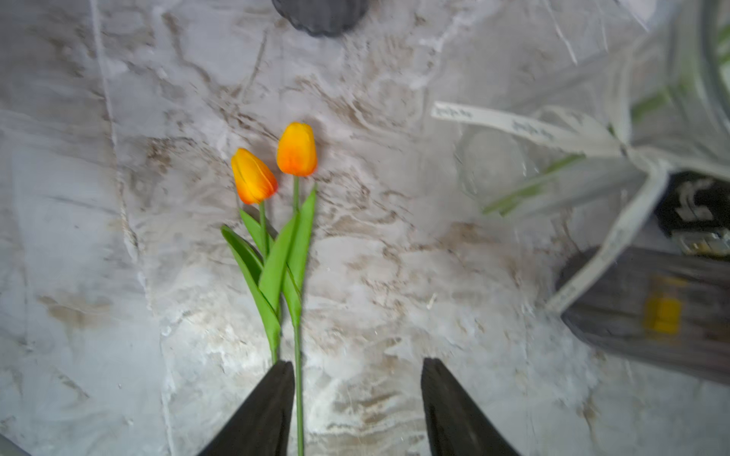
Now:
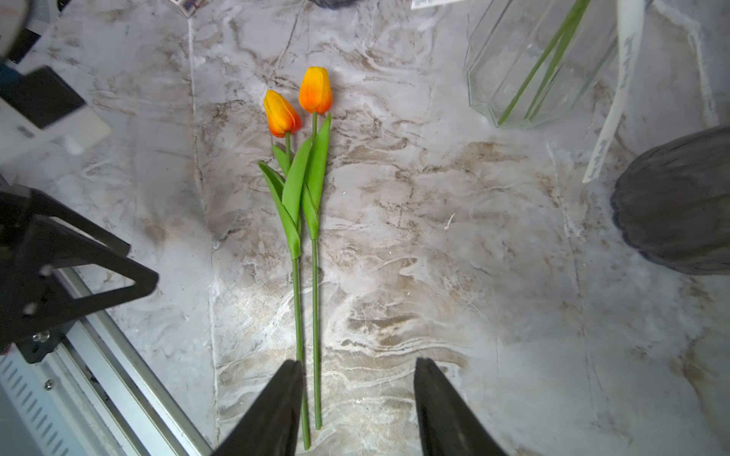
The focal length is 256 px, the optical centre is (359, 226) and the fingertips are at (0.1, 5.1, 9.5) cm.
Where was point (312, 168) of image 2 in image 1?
[295, 247]
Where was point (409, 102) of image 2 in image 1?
[399, 171]
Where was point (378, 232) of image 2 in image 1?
[364, 312]
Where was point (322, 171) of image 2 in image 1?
[305, 248]
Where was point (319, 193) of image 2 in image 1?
[302, 273]
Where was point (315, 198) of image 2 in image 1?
[297, 280]
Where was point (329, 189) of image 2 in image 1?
[312, 264]
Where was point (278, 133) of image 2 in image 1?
[250, 201]
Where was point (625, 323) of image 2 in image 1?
[554, 381]
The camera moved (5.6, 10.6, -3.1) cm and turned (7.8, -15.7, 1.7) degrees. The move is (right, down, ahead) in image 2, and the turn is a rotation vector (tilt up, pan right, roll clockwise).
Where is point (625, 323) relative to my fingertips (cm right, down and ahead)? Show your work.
Same point in image 1: (554, 381)
Lens distortion: small
Without the rotation = (554, 381) rotated by (-7.8, 15.7, -1.7) degrees = (748, 492)
Shift in y = 492 - 323 = 169 px
Pixels from centre = 492 - 226 = 266 px
Depth = (focal length · move down - pixels from centre · move ahead) / shift = (256 · 10.6 - 266 · (-3.1)) / 169 = (2713.6 - (-824.6)) / 169 = 3538.2 / 169 = 20.9 cm
Right of the camera ≈ 21.8 cm
Down from the camera ≈ 7.4 cm
Offset = (right, down, depth) - fingertips = (21.8, 7.4, 20.9) - (0.1, 5.1, 9.5) = (21.7, 2.3, 11.4) cm
Between the fingers? no
